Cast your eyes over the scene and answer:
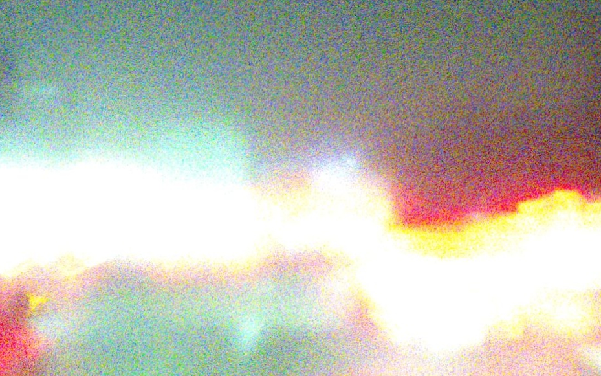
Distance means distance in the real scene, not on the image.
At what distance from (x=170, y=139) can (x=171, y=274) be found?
3796mm

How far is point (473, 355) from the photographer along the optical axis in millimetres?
20135

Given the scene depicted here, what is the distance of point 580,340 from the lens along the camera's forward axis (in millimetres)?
20286

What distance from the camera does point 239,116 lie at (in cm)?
6289

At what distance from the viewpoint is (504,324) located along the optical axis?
20132 millimetres

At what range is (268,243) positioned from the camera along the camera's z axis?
6306 centimetres

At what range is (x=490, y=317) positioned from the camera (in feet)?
66.0

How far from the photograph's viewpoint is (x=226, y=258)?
62986 mm

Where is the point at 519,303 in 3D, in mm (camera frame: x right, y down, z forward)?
(2001, 1043, 20175)

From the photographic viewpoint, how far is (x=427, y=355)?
20070mm

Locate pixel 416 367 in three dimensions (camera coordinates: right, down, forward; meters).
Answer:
(1.07, 1.63, 20.27)

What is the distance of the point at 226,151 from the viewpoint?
2473 inches

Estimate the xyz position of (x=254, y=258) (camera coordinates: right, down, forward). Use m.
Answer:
(-1.30, 1.99, 62.97)
